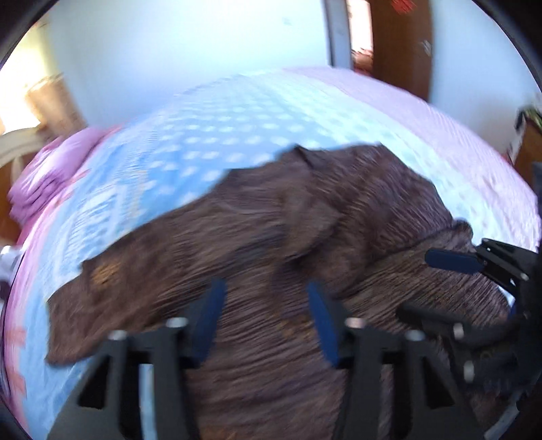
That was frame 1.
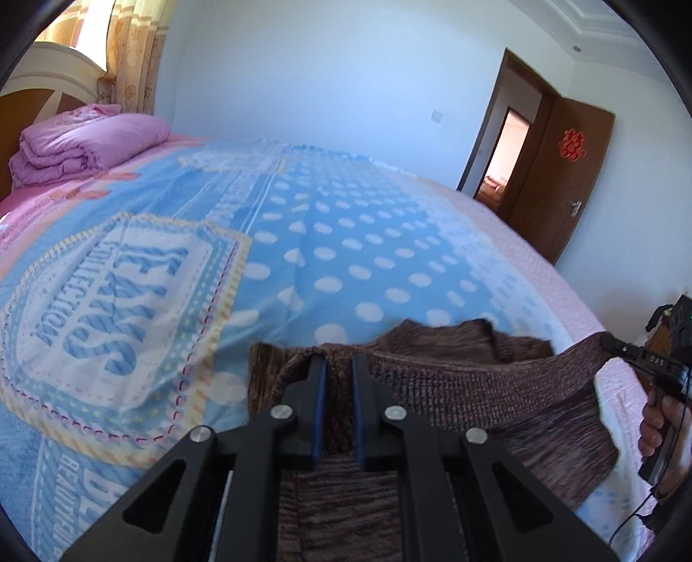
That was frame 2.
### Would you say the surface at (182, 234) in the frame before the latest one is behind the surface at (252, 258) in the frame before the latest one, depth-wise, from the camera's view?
yes

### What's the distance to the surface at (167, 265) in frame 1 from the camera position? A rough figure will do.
220 mm

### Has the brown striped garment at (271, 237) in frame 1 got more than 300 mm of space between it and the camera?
no

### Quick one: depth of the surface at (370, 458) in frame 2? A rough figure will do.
63 mm

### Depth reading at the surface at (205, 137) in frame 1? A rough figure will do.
424 mm

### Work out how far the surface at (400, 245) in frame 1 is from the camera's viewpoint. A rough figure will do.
185 mm

